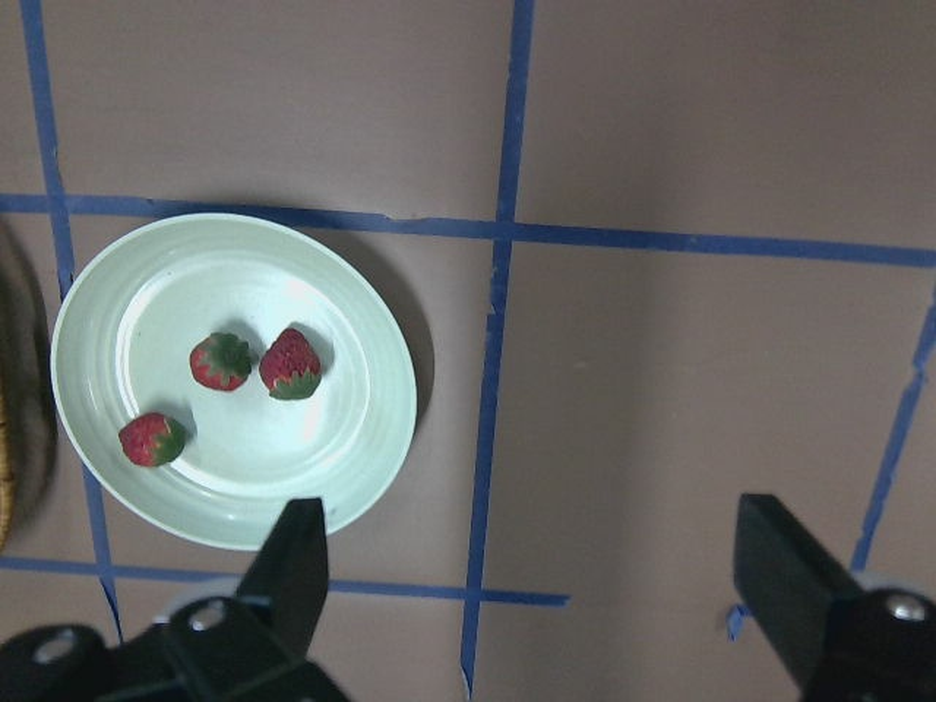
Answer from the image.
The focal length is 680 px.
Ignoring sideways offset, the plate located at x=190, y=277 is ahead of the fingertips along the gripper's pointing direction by 21.5 centimetres.
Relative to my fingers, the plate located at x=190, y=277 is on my left.
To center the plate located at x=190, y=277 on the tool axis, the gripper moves 17.1 centimetres left and 3.3 centimetres up.
